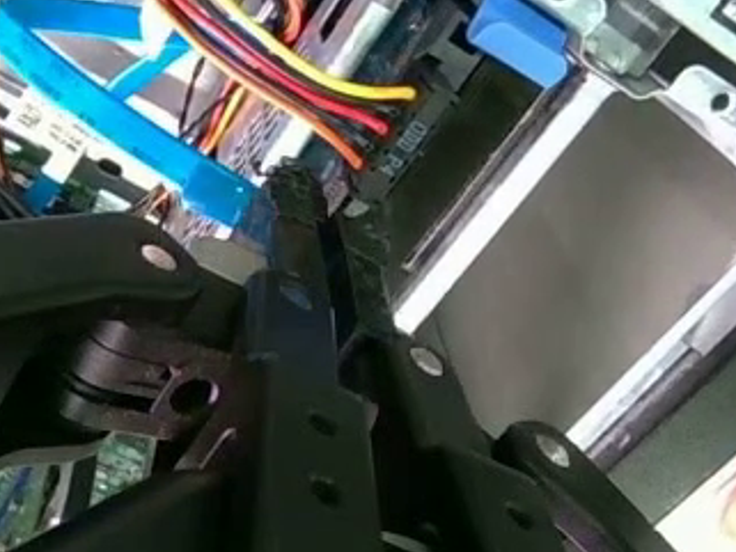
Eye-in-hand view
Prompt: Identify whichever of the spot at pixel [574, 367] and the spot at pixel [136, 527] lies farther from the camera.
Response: The spot at pixel [574, 367] is the farther one.

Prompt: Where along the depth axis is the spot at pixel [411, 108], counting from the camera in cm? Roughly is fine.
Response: Looks like 16 cm.

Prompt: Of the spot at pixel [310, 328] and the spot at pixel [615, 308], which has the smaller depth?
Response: The spot at pixel [310, 328].

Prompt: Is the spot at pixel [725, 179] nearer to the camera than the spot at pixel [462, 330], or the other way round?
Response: The spot at pixel [725, 179] is nearer.

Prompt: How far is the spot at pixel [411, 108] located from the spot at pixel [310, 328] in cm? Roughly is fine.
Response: My estimate is 6 cm.

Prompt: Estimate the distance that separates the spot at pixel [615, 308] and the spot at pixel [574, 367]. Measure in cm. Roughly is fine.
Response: The distance is about 2 cm.

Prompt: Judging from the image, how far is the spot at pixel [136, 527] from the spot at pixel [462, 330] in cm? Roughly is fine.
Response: It comes to 23 cm.

